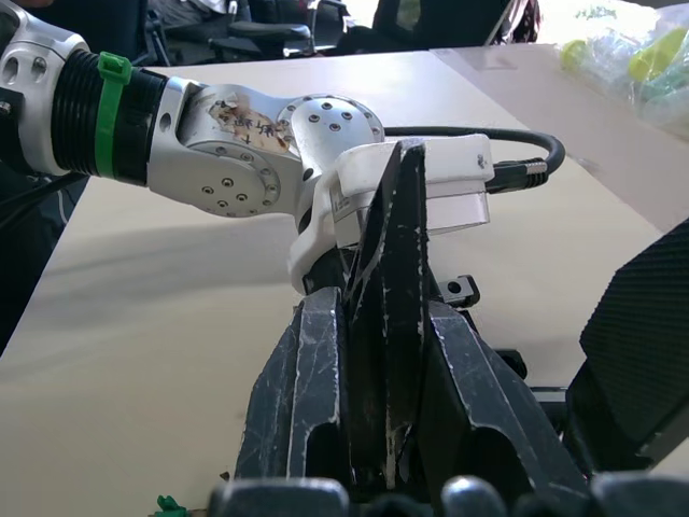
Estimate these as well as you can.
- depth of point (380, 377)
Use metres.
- Around 0.073 metres.
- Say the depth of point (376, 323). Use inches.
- Around 2.9 inches.
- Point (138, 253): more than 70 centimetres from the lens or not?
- No.
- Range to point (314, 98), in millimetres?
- Around 225 millimetres.
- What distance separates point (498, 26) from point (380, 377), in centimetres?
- Around 107.7 centimetres.
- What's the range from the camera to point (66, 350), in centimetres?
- Around 21.1 centimetres.
